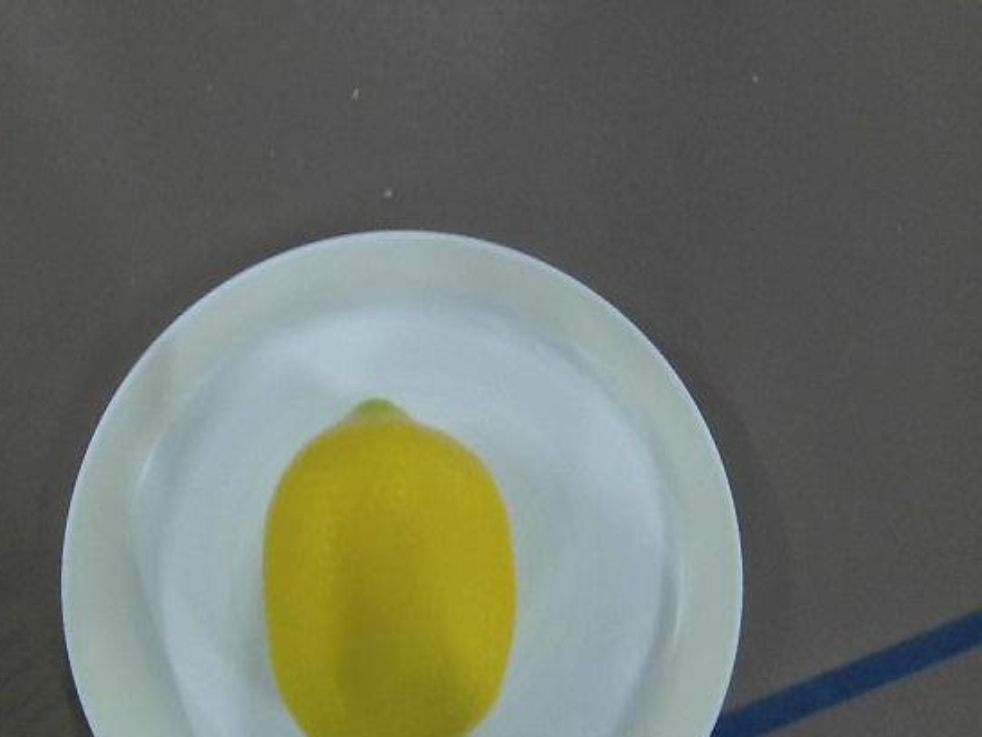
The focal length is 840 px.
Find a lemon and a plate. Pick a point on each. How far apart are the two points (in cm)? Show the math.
Lemon: pixel (382, 656), depth ≈ 20.3 cm
Plate: pixel (467, 332), depth ≈ 24.8 cm
Difference in the image plane ≈ 8.8 cm
Depth difference = 24.8 − 20.3 = 4.5 cm
Straight-line distance = √(difference in the image plane² + depth difference²) = √(8.8² + 4.5²) = 9.9 cm
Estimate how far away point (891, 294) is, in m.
0.27
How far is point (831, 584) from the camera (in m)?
0.25
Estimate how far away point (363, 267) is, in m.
0.24
